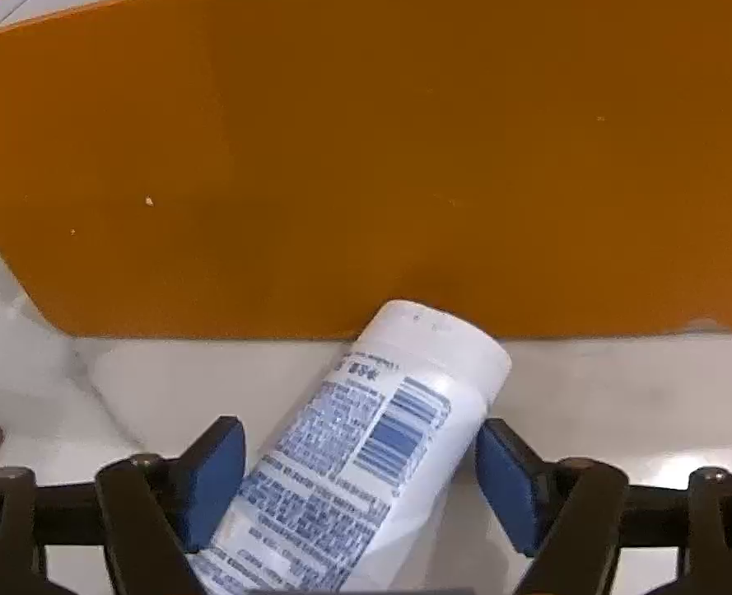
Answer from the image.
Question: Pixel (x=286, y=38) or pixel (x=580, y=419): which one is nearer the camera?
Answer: pixel (x=286, y=38)

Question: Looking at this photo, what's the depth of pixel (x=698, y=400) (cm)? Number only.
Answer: 16

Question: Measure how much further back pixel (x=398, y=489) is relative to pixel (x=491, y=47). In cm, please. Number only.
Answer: 3

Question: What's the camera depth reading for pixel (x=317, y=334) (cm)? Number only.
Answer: 19

